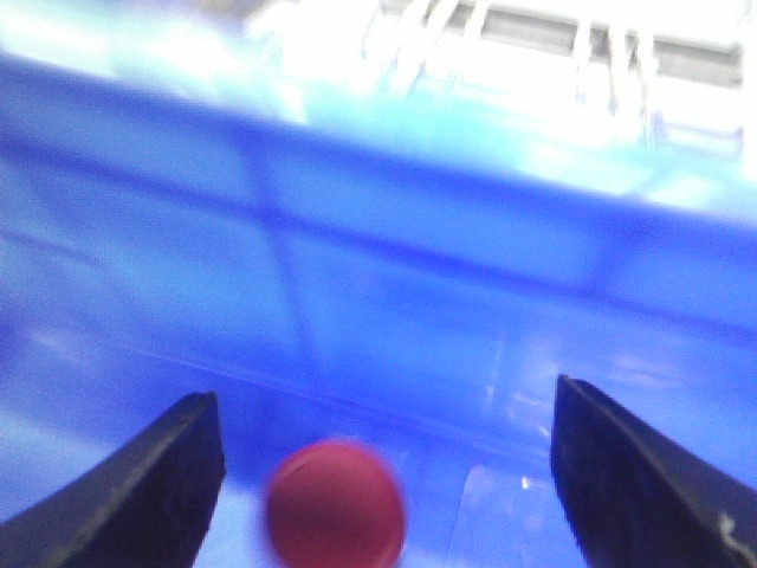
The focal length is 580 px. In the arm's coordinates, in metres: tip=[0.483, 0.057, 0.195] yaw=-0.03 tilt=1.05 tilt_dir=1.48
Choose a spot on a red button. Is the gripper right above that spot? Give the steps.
Red button: at (335, 515)
Where the gripper would land: (369, 516)
Offset right in the picture ≈ -0.009 m
Offset up in the picture ≈ 0.001 m
Picture right, in the arm's axes = (cos(yaw), sin(yaw)) = (cos(-0.03), sin(-0.03)) = (1.000, -0.030)
Picture up, in the arm's axes = (-sin(yaw), cos(yaw)) = (0.030, 1.000)
Move = offset right × picture right + offset up × picture up = -0.009 × (1.000, -0.030) + 0.001 × (0.030, 1.000) = (-0.009, 0.001) m
Target = tip + move = (0.483, 0.057) + (-0.009, 0.001) = (0.474, 0.058) m
Length of the move = √((-0.009)² + 0.001²) = 0.009 m
Lined up (within 0.02 m)? 0.009 < 0.02, so yes
